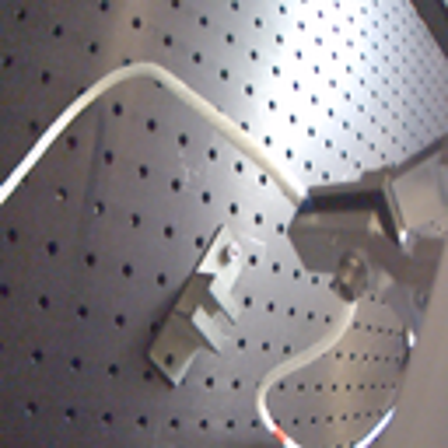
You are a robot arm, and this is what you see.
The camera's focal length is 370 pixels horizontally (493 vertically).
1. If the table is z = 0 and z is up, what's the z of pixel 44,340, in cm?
Its height is 0 centimeters.
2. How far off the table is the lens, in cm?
The camera is at 22 centimeters.
